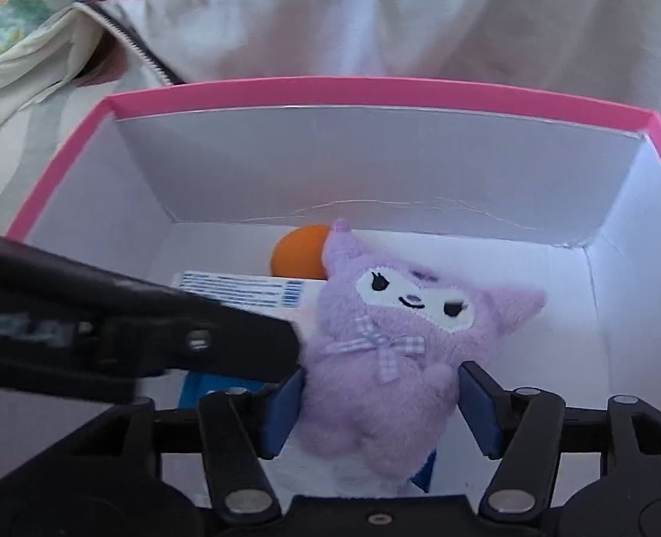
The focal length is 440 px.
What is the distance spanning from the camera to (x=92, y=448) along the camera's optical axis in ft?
0.226

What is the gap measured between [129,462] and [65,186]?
7.00 inches

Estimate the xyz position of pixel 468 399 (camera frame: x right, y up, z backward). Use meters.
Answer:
(0.038, -0.037, -0.115)

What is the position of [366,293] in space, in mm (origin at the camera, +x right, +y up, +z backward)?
(11, -8, -139)

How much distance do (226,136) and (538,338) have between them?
0.196 metres

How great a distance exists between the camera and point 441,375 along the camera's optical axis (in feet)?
0.423

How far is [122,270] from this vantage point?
0.245 m

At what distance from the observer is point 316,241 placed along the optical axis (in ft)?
0.744

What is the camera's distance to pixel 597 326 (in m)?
0.211

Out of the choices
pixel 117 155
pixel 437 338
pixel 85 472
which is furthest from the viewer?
pixel 117 155

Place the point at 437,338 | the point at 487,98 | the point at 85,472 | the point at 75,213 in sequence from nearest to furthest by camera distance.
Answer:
the point at 85,472, the point at 437,338, the point at 487,98, the point at 75,213

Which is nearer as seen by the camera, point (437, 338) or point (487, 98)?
point (437, 338)

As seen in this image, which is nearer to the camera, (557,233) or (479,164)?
(479,164)

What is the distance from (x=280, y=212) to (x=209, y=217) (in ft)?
0.170

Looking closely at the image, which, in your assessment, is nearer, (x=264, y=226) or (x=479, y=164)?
(x=479, y=164)

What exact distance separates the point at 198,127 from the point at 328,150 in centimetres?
7.0

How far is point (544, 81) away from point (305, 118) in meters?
0.157

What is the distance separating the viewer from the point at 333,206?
254 millimetres

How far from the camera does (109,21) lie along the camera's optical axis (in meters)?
0.257

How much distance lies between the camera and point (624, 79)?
217 millimetres

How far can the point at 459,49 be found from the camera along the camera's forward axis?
0.212 metres

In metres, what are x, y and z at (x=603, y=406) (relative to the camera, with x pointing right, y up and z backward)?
(0.137, -0.071, -0.186)

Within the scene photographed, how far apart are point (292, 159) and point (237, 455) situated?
0.596 ft
